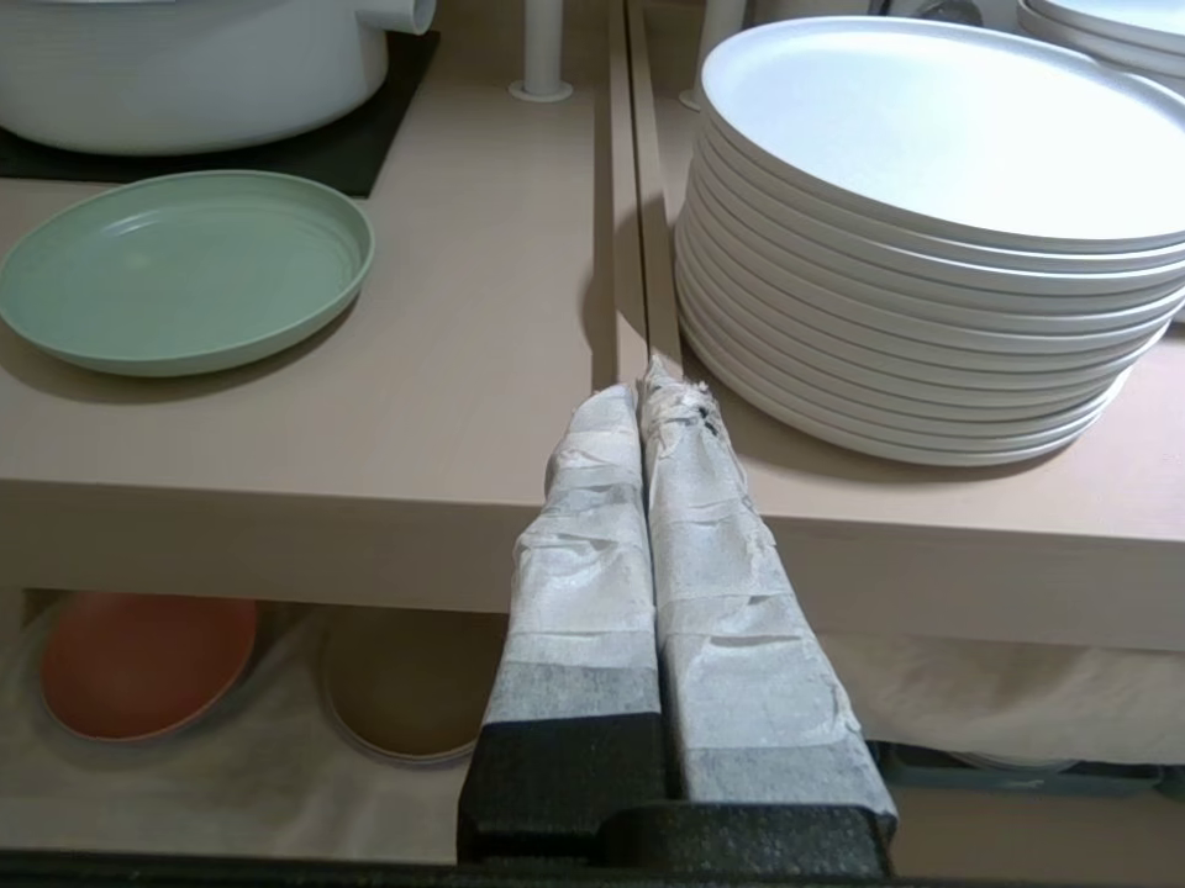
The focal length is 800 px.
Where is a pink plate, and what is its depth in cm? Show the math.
Position in the image: (147, 662)
Opposite edges: (39, 664), (248, 671)
Apparent size = sqrt((248 - 39)**2 + (671 - 664)**2) = 209 px
Physical size ~ 18.0 cm
Distance = focal length * physical size / apparent size = 800 * 18.0 / 209 = 68.9 cm
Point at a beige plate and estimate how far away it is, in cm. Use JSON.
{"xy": [410, 696], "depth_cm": 70.2}
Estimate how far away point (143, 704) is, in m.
0.676
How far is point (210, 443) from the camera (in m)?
0.341
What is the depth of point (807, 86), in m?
0.366
